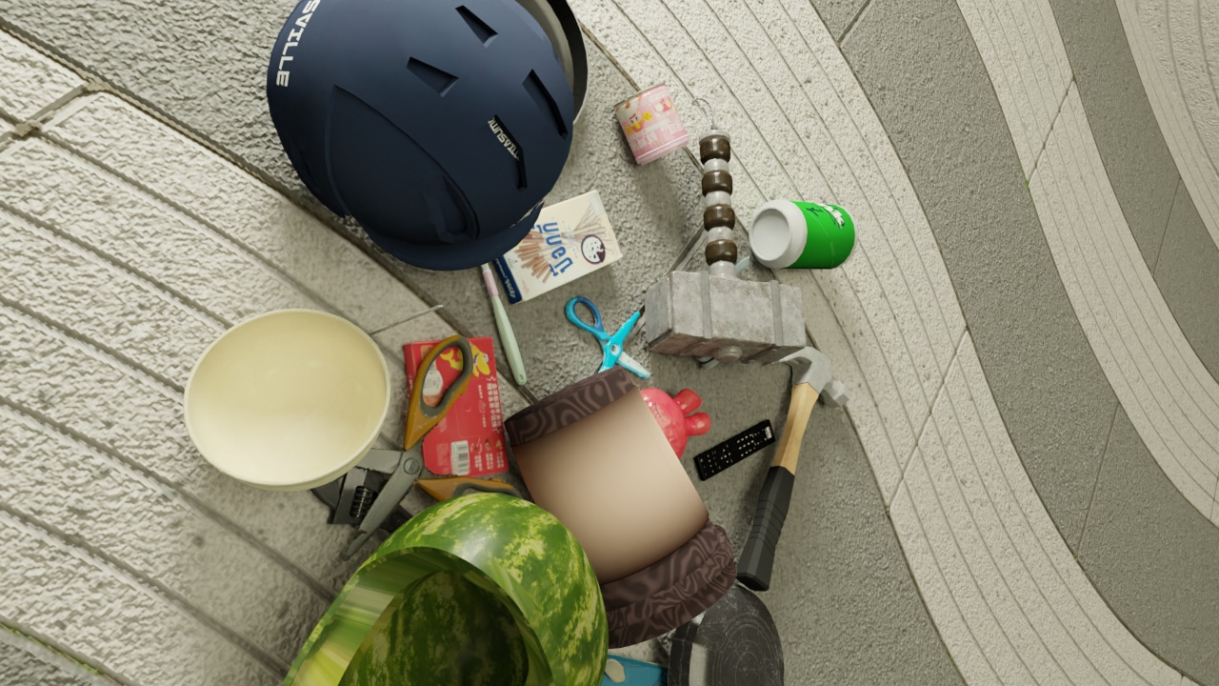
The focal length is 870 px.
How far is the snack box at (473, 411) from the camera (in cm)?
82.9
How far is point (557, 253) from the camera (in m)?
0.913
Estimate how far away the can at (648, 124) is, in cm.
101.2
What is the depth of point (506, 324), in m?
0.871
